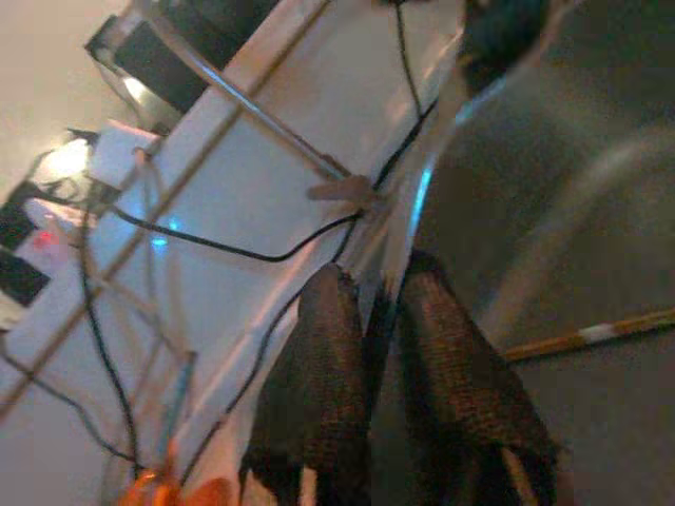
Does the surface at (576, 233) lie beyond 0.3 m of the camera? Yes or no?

Yes.

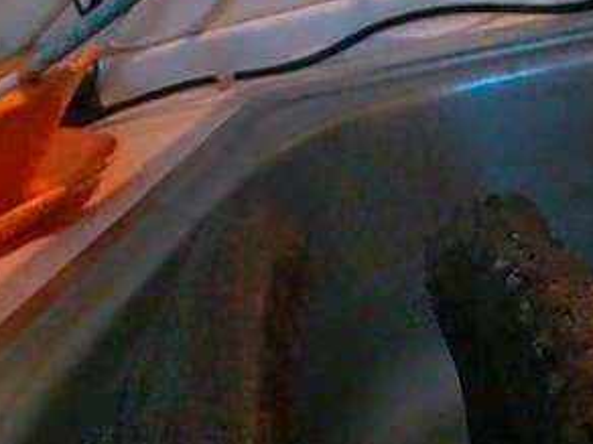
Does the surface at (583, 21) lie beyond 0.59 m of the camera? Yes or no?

No.

